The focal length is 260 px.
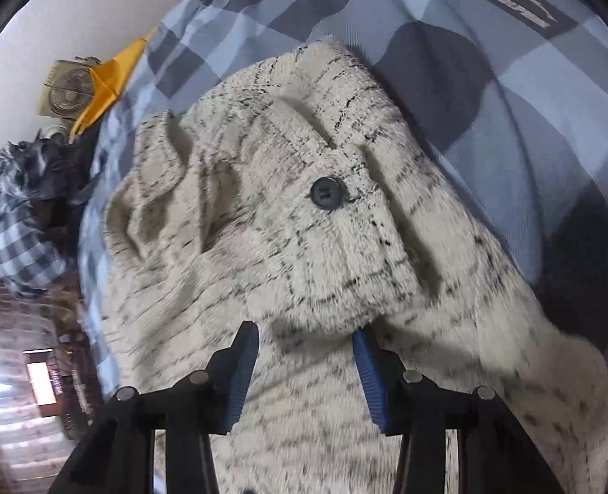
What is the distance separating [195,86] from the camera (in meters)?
0.22

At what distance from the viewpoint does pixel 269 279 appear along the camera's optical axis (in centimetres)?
13.4

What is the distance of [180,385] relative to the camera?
7.1cm

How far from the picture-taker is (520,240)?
0.08m

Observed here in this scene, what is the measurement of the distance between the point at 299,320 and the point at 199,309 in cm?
7.7

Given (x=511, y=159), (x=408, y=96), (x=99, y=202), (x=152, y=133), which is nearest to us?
(x=511, y=159)

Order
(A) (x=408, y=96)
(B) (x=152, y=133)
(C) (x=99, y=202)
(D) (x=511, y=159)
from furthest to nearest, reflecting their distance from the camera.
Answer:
1. (C) (x=99, y=202)
2. (B) (x=152, y=133)
3. (A) (x=408, y=96)
4. (D) (x=511, y=159)

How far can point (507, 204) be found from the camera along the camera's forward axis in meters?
0.09

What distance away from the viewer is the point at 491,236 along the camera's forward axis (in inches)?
3.49

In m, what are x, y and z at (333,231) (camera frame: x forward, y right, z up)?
(0.115, 0.013, 0.007)

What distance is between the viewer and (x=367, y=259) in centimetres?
10.6

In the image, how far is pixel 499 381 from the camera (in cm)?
8.0

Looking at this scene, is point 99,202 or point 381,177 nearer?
point 381,177

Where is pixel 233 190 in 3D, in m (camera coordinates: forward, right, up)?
(0.157, -0.044, 0.036)

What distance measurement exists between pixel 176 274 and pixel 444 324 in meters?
0.17

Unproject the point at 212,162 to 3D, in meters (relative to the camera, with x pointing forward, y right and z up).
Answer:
(0.155, -0.059, 0.056)

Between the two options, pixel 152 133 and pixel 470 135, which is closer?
pixel 470 135

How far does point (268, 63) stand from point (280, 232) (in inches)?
4.63

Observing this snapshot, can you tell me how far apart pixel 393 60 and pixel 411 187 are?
8.2cm

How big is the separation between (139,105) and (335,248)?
40.7 centimetres

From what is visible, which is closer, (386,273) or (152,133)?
(386,273)

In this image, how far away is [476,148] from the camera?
0.09 meters
